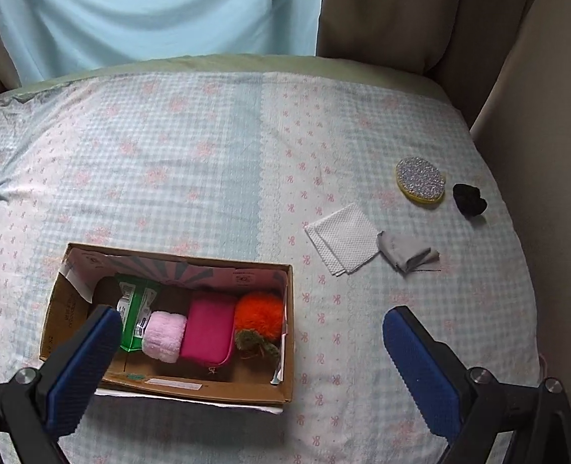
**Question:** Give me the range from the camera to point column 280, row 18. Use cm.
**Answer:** Maybe 81.4 centimetres.

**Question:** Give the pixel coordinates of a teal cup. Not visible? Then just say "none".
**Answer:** none

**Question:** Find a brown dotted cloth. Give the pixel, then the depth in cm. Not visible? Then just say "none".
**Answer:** none

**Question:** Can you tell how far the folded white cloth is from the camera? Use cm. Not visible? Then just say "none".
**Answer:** 47.5 centimetres or so.

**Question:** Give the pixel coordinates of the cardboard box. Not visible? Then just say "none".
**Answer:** column 169, row 387

